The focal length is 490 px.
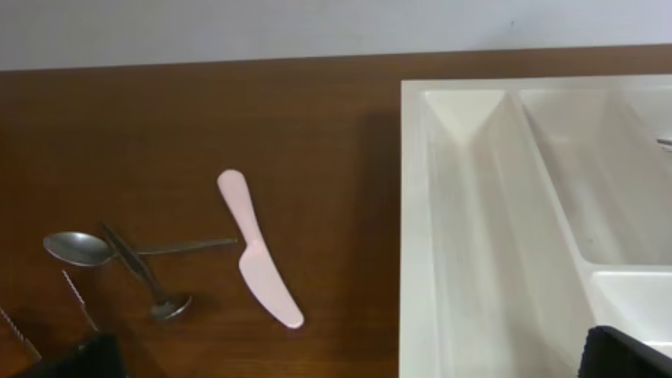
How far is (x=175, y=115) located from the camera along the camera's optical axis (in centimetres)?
51.5

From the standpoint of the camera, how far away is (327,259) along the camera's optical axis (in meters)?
0.331

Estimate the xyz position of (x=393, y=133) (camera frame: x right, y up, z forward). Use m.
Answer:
(0.054, 0.051, 0.449)

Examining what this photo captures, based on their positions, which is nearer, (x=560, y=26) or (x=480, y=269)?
(x=480, y=269)

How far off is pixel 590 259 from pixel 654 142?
95mm

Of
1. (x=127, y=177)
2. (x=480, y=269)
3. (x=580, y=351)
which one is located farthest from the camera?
(x=127, y=177)

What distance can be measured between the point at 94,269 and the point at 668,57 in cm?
61.3

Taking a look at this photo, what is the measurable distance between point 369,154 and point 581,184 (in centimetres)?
17.4

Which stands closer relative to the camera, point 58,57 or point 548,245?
point 548,245

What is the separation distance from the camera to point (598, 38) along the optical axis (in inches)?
22.37

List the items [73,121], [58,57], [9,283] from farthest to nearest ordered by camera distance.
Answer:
[58,57] > [73,121] > [9,283]

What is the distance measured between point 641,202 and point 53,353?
388 mm

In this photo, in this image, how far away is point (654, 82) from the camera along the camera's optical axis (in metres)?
0.385

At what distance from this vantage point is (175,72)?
1.990 ft

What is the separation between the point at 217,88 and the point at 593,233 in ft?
1.360

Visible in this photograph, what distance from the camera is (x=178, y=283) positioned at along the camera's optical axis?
1.066 ft

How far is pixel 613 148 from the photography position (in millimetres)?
373

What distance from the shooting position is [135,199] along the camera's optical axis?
1.321 ft

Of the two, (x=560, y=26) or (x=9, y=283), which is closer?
(x=9, y=283)

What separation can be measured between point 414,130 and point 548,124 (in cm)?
13.1

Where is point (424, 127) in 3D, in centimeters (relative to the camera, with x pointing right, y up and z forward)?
(7.0, 4.8, 37.7)

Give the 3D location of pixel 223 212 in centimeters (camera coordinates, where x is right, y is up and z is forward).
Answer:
(-8.7, -1.8, 38.0)

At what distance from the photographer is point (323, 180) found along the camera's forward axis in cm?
40.3
